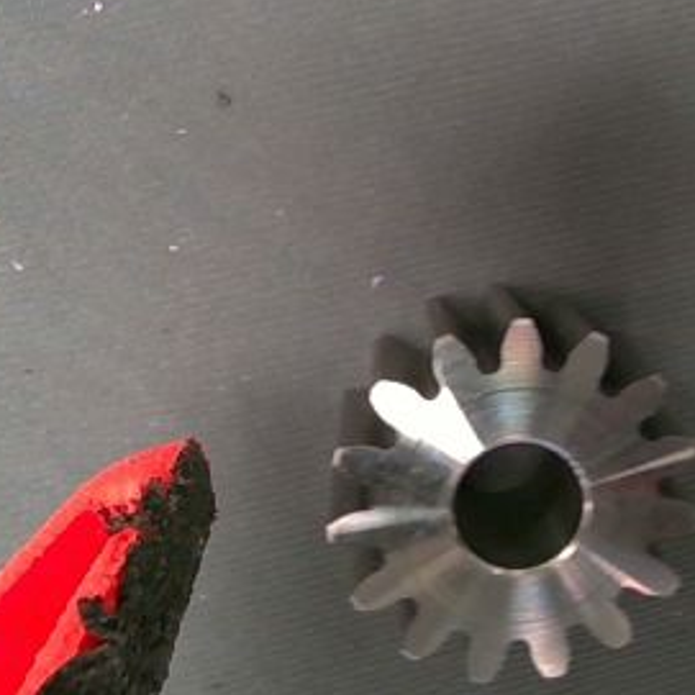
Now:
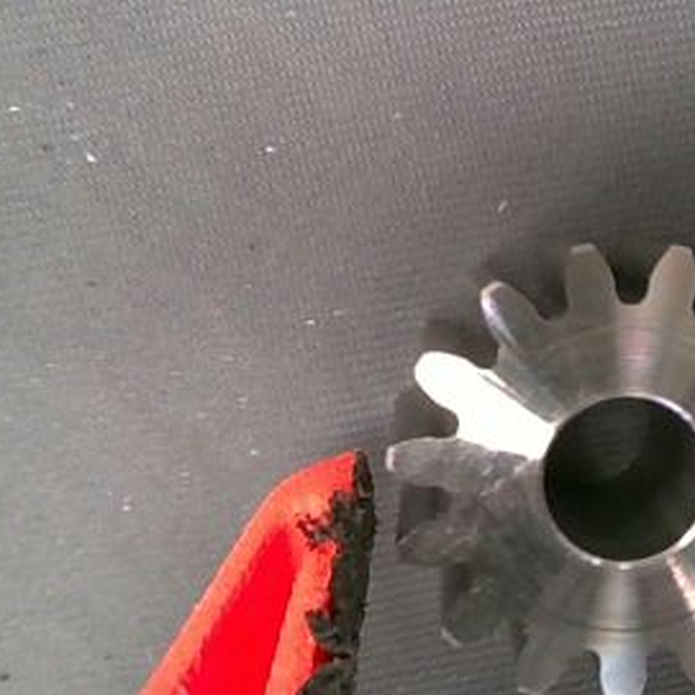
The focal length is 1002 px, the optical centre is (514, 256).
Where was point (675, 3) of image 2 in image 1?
[514, 99]
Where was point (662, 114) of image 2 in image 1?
[508, 194]
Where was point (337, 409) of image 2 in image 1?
[248, 459]
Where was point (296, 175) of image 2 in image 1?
[197, 268]
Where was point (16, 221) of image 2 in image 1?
out of view
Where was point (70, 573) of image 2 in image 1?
hidden
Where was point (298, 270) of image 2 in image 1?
[206, 347]
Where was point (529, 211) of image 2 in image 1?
[399, 284]
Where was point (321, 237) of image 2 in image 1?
[223, 318]
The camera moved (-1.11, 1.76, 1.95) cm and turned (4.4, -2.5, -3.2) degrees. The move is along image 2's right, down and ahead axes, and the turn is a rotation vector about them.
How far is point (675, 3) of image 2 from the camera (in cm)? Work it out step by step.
Same point in image 1: (514, 99)
Lens distortion: small
With the camera's turn undone = (514, 99) rotated by (-4.4, 2.5, 3.2) degrees = (564, 178)
Parallax in y = 178 − 3 = 175 px
Pixels from centre = 178 − 256 = -78 px
Depth = (focal length × move down − pixels from centre × move ahead) / parallax = (1002 × 1.76 − (-78) × 1.95) / 175 = (1763.52 − (-152.1)) / 175 = 1915.62 / 175 = 10.9 cm
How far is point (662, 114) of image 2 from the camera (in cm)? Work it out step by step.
Same point in image 1: (508, 194)
Lens distortion: small
With the camera's turn undone = (508, 194) rotated by (-4.4, 2.5, 3.2) degrees = (553, 272)
Parallax in y = 272 − 114 = 158 px
Pixels from centre = 272 − 256 = 16 px
Depth = (focal length × move down − pixels from centre × move ahead) / parallax = (1002 × 1.76 − 16 × 1.95) / 158 = (1763.52 − 31.2) / 158 = 1732.32 / 158 = 11.0 cm
